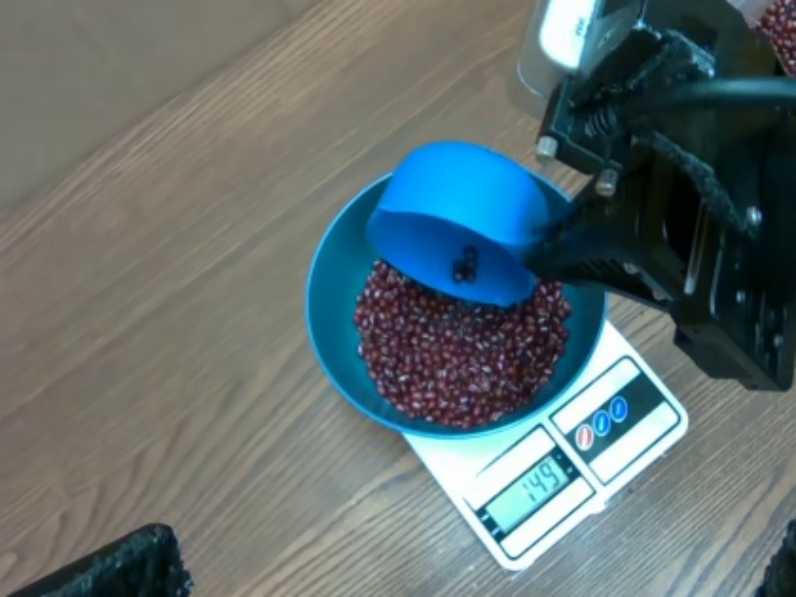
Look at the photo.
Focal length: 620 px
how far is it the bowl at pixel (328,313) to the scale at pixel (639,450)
21.0 cm
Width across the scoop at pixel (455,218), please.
6.9 cm
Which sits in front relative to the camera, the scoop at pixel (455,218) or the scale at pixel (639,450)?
The scoop
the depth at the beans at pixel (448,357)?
37.9 cm
